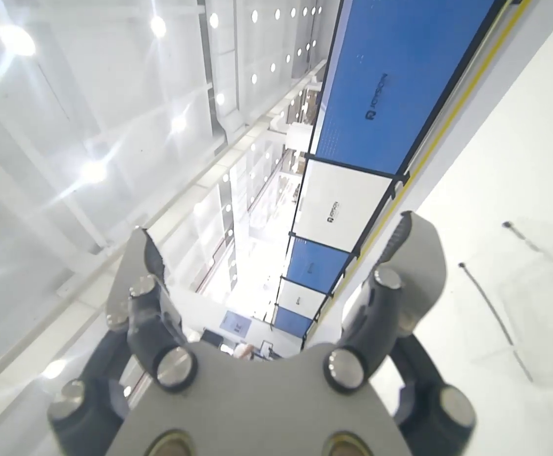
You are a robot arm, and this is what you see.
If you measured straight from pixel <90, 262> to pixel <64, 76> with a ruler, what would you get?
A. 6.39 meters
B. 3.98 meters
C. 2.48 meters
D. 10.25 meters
B
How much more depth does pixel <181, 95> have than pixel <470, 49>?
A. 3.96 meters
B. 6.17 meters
A
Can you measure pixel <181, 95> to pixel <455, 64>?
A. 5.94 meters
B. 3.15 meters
A
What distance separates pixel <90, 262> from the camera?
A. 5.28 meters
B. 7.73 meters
A
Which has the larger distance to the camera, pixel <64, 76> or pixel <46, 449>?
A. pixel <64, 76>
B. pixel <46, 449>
B
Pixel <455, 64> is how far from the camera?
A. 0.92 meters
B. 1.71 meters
B
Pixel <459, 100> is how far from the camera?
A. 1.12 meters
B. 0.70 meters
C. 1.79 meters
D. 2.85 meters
C
